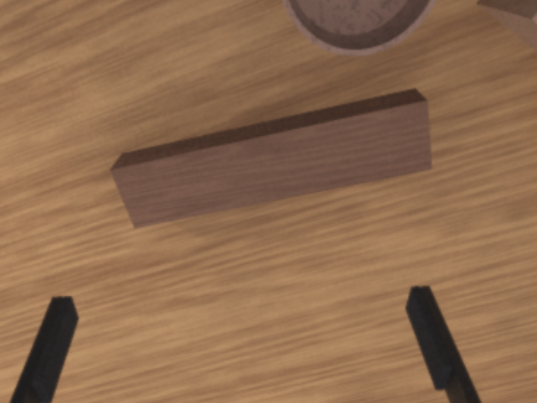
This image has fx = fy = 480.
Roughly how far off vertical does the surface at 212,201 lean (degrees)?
90
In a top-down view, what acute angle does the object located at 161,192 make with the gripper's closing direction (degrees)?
13
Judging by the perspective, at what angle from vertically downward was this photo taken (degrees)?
27
